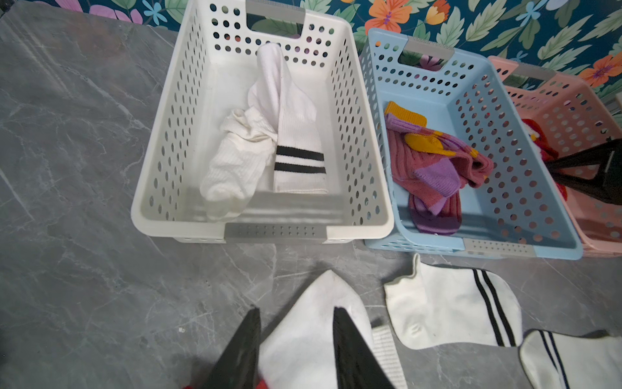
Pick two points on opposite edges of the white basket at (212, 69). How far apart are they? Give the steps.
Real span ~ 20.8 cm
Edge pixels: (154, 121), (372, 121)
Apparent span = 372 - 154 = 218 px
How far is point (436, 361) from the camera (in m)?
0.23
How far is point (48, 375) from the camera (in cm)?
17.1
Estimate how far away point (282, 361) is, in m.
0.20
